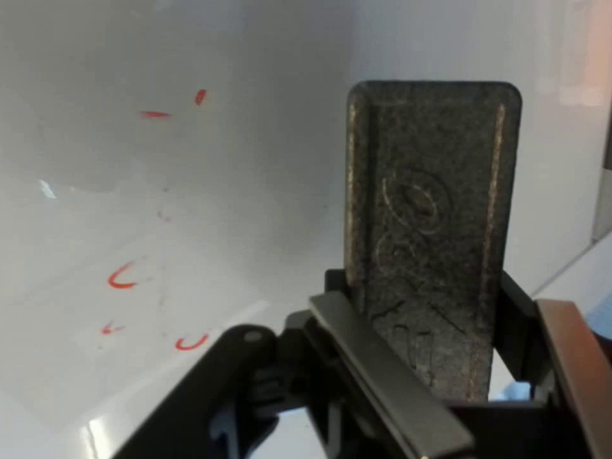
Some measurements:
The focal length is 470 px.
Operator: Which is the far one, the point at [390, 351] or the point at [319, 89]?
Robot: the point at [319, 89]
Operator: What's the depth to the point at [486, 193]? Use inches.
Robot: about 5.2 inches
Operator: Which one's nearer, the point at [254, 364] or the point at [339, 234]?
Robot: the point at [254, 364]
